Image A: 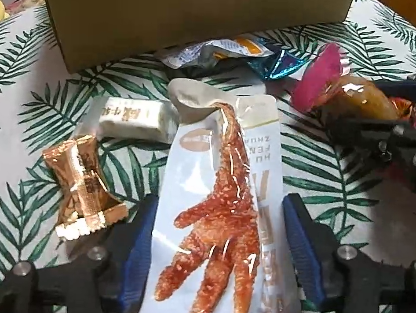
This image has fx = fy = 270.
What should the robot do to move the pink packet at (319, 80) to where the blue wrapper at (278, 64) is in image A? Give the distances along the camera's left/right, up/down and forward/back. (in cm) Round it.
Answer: left: 2, up: 2, forward: 4
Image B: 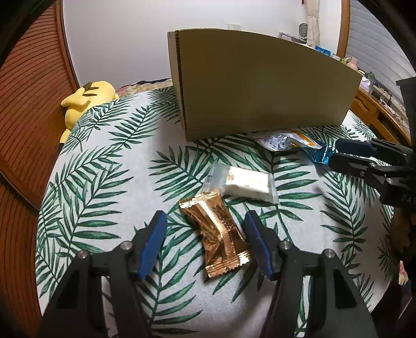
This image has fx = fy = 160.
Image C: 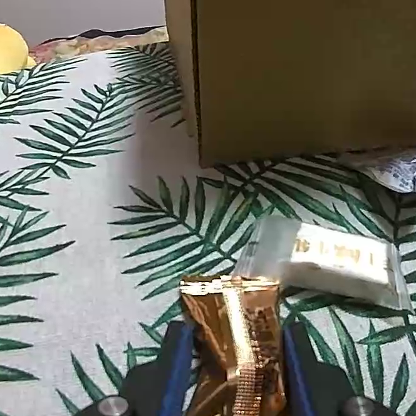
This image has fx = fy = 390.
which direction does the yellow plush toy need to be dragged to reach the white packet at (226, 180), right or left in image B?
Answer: right
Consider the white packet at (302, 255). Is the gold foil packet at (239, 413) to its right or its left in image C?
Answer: left
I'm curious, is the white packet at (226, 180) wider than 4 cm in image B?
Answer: No
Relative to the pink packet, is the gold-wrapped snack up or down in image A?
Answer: down
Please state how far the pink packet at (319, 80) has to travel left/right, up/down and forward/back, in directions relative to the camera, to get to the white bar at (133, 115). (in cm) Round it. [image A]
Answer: left: 11, down: 2, back: 1
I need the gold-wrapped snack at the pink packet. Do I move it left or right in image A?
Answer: right
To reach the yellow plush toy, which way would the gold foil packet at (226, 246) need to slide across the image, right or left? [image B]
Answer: left
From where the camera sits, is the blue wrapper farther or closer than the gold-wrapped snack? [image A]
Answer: farther
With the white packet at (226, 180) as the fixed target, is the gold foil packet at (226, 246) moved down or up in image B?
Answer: up
